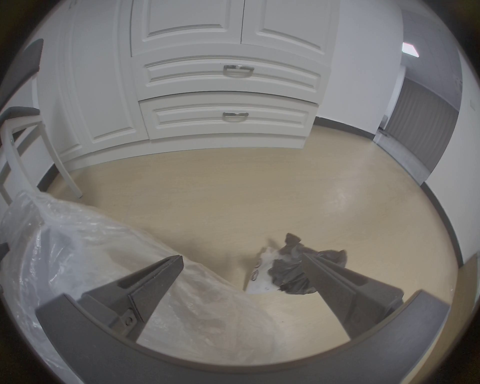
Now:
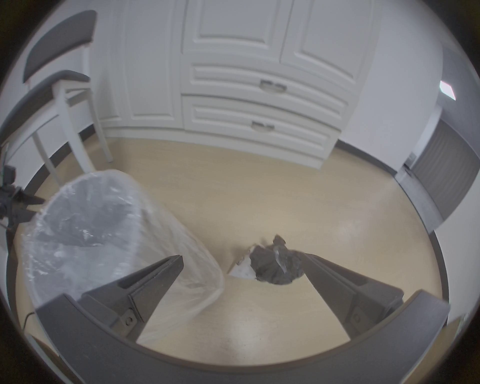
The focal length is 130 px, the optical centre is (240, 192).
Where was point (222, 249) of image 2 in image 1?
[228, 266]
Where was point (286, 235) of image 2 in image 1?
[292, 227]
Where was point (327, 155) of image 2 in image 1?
[308, 132]
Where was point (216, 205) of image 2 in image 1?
[206, 215]
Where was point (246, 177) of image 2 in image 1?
[231, 175]
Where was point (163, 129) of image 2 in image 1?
[128, 145]
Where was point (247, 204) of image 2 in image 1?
[241, 205]
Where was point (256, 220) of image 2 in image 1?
[256, 220]
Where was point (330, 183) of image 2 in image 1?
[318, 161]
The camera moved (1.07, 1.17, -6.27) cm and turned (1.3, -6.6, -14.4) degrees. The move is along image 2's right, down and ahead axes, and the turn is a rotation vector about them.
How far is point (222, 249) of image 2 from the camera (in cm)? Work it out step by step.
Match in image 1: (228, 266)
Lens distortion: too large to triangulate
Depth ≈ 33.5 cm
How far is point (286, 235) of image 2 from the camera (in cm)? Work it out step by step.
Match in image 1: (292, 227)
Lens distortion: small
Corrected for the turn = (292, 227) rotated by (-1.3, 6.6, 14.4) degrees = (299, 247)
Parallax in x = 299 - 286 = 13 px
Pixels from centre = 299 - 240 = 59 px
Depth = (focal length * move right - pixels from centre * move ahead) / parallax = (130 * 1.07 - 59 * (-6.27)) / 13 = (139.1 - (-369.93)) / 13 = 509.03 / 13 = 39.2 cm
